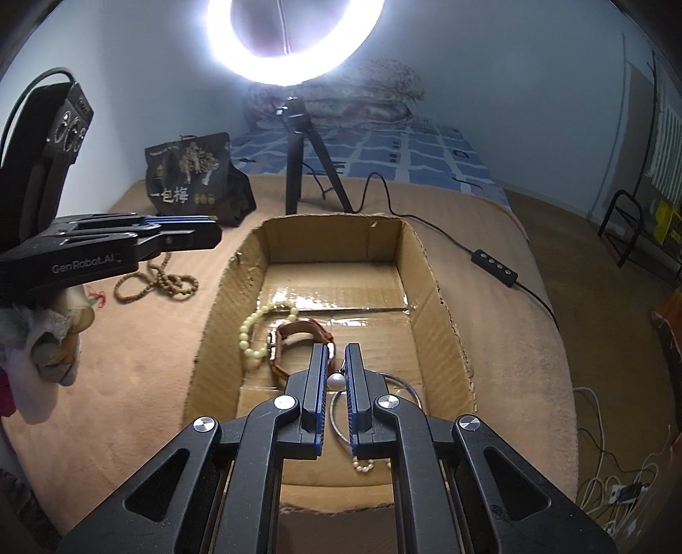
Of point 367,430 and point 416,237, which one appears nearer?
point 367,430

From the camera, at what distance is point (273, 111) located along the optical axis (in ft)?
3.079

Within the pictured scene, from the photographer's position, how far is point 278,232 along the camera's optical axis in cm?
28.6

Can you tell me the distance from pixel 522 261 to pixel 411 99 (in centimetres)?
84.3

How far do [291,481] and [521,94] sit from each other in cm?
176.8

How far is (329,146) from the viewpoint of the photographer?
0.752m

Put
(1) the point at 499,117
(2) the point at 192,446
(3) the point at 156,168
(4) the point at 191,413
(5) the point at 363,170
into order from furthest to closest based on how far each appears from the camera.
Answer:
(1) the point at 499,117 → (5) the point at 363,170 → (3) the point at 156,168 → (4) the point at 191,413 → (2) the point at 192,446

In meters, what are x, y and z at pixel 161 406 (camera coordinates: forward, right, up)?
(0.183, -0.161, -0.114)

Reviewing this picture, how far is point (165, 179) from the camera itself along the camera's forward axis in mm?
383

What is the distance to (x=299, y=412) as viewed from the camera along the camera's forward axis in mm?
76

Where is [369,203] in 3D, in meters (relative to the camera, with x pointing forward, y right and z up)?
(0.432, 0.058, 0.136)

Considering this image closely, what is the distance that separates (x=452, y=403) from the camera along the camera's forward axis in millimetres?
151

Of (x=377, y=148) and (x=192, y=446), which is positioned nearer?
(x=192, y=446)

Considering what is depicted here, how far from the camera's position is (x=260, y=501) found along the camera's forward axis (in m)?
0.041

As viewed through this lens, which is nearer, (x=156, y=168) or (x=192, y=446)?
(x=192, y=446)

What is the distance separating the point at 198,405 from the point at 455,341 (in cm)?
17.8

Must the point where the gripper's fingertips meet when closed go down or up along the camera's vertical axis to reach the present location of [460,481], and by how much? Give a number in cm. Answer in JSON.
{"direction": "down", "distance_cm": 1.9}

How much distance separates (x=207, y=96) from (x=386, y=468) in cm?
115.9

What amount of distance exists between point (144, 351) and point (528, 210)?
5.517 ft

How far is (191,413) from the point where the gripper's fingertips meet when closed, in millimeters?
103

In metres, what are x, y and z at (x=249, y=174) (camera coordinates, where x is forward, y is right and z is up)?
(0.574, -0.209, 0.263)

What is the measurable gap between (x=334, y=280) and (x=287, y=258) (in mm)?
64

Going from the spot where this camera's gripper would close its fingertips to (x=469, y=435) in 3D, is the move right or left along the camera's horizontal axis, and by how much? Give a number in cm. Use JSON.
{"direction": "right", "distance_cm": 3.8}

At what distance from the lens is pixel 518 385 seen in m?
0.192

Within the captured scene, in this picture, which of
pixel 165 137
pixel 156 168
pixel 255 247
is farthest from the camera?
pixel 165 137

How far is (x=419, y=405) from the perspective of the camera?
18.0cm

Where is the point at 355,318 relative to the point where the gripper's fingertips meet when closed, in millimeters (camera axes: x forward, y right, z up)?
(123, 18, 2)
